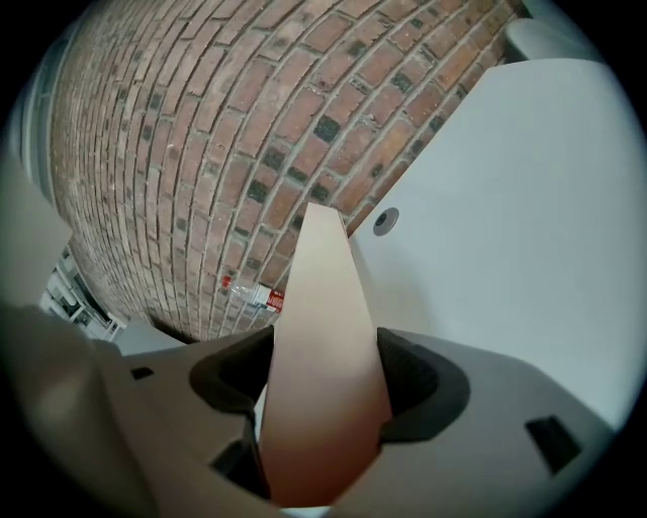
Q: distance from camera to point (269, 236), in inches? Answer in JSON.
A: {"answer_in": 14.4}
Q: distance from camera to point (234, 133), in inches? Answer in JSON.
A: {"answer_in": 8.9}
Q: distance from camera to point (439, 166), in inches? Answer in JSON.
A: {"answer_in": 7.6}
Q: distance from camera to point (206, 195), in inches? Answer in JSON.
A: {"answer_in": 11.5}
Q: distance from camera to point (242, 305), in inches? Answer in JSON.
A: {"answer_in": 20.5}
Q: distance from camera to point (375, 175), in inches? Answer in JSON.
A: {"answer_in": 11.4}
